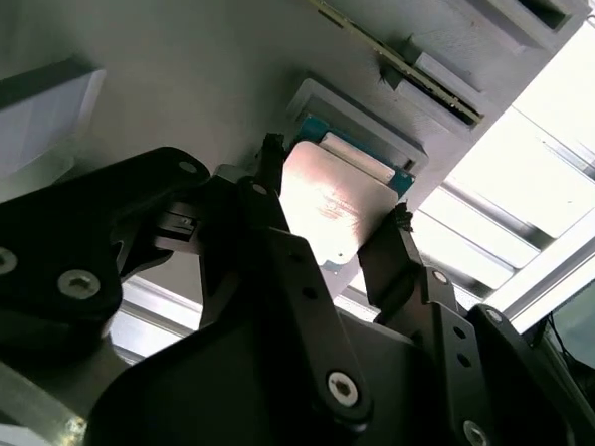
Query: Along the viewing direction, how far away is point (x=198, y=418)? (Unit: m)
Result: It's roughly 0.056 m from the lens.
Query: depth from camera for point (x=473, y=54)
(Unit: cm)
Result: Around 14.6 cm.
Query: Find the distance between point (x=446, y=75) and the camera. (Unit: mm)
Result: It's 129 mm away.
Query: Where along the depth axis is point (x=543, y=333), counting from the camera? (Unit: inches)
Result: The depth is 38.2 in.
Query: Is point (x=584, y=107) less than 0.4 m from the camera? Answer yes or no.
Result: Yes
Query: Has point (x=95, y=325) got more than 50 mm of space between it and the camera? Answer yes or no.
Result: Yes
